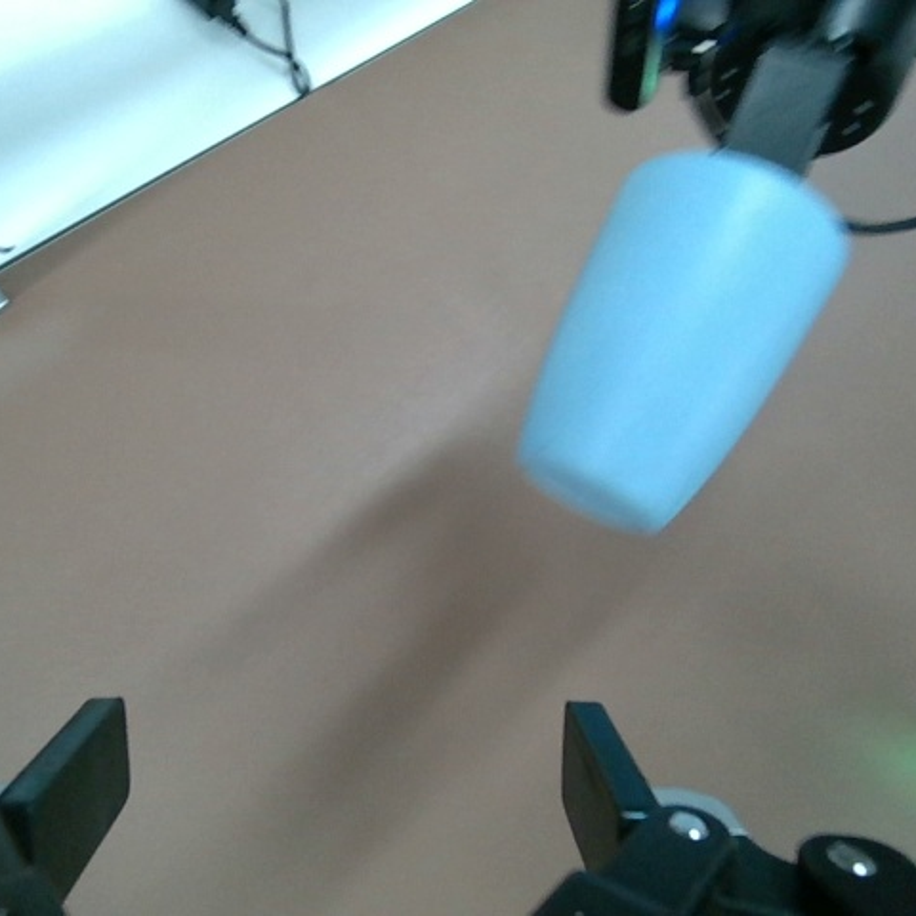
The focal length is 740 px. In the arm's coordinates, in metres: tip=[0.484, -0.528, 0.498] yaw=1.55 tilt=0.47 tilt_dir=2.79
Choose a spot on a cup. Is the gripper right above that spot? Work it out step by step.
Cup: at (682, 342)
Spot straight below the gripper: (289, 741)
Error right in the picture: about 0.121 m
Error up in the picture: about 0.130 m
Picture right, in the arm's axes = (cos(yaw), sin(yaw)) = (cos(1.55), sin(1.55)) = (0.021, 1.000)
Picture up, in the arm's axes = (-sin(yaw), cos(yaw)) = (-1.000, 0.021)
Move = error right * picture right + error up * picture up = 0.121 * (0.021, 1.000) + 0.130 * (-1.000, 0.021) = (-0.127, 0.124) m
New position = tip + move = (0.484, -0.528) + (-0.127, 0.124) = (0.357, -0.404) m
Length of the move = sqrt((-0.127)^2 + 0.124^2) = 0.177 m
Lined up (within 0.02 m)? 0.177 >= 0.02, so no
